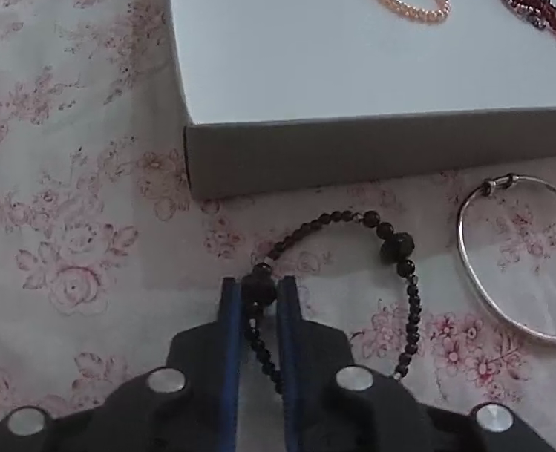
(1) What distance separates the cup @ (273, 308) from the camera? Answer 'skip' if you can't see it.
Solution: skip
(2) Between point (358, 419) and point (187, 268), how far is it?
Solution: About 75 millimetres
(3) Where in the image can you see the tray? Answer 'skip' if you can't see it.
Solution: (446, 149)
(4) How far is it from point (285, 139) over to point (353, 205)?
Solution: About 39 millimetres
